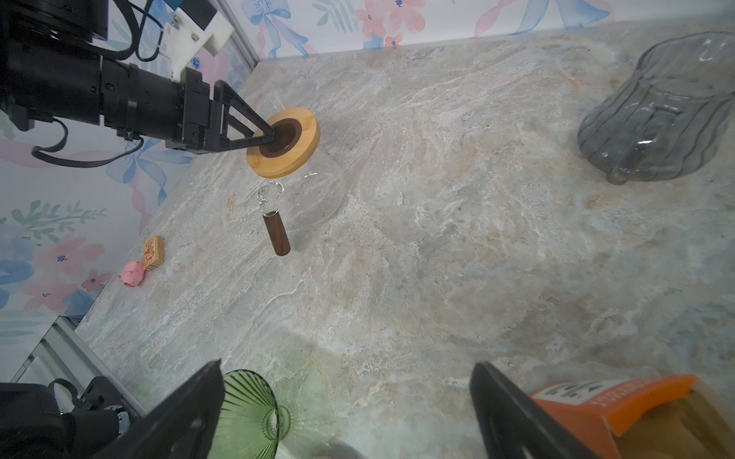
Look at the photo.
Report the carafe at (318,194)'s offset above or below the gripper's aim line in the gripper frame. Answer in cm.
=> Down 6 centimeters
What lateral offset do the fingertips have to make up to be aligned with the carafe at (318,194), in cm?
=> Left 4 centimeters
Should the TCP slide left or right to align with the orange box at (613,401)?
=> Right
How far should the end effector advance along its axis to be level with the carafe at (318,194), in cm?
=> 34 centimeters
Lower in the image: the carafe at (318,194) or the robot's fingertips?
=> The robot's fingertips
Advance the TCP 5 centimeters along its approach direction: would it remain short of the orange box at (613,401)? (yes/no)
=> No
